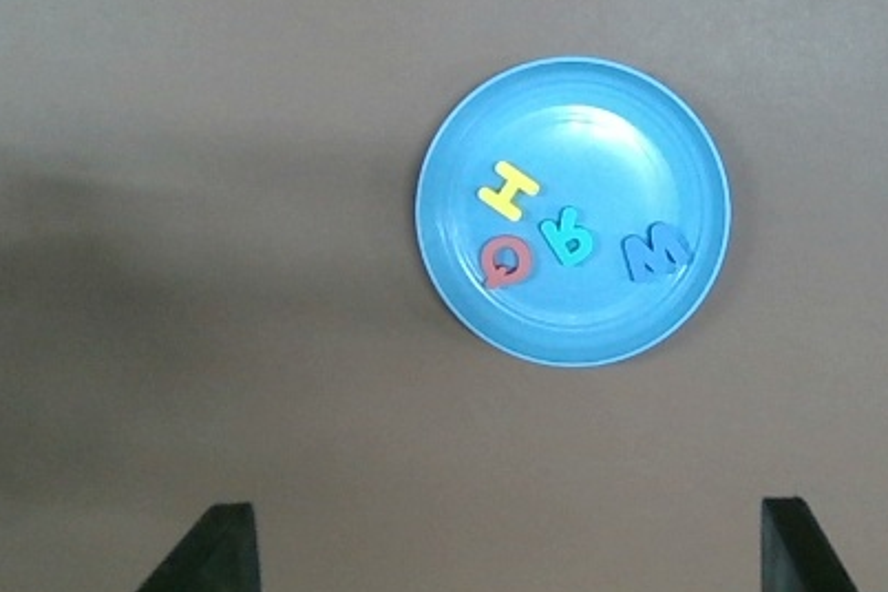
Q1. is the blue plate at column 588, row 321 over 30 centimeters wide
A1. No

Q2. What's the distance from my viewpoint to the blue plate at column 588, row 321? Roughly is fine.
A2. 0.56 meters

